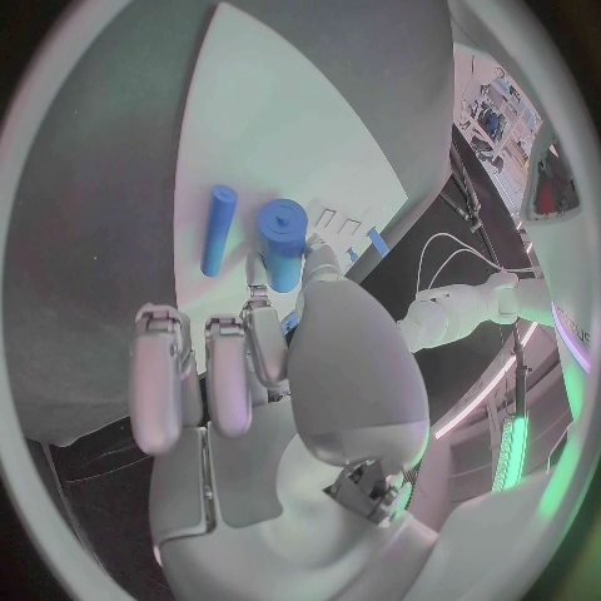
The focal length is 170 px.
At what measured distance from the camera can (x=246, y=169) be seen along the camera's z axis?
3.24 inches

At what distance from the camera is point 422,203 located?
40.5 centimetres

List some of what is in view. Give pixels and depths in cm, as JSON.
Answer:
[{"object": "blue rod", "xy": [219, 228], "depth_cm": 8.4}]

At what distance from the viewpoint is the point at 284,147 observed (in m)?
0.085

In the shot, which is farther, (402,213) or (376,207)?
(402,213)

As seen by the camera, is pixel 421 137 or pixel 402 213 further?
pixel 402 213

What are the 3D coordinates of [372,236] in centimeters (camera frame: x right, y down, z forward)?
(13.0, -8.5, 25.7)

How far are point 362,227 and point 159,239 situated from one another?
250mm

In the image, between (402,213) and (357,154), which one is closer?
(357,154)

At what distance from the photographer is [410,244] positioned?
2.031 feet

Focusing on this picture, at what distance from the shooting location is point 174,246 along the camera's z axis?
87mm

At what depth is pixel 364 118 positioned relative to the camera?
95 millimetres

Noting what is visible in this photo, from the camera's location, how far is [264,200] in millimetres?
108

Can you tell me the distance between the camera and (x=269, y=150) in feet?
0.268

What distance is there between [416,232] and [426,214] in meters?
0.076

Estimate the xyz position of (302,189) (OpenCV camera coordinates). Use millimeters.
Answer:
(6, -68, 120)

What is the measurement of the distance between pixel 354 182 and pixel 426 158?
20.1 cm

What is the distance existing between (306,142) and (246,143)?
4.0cm
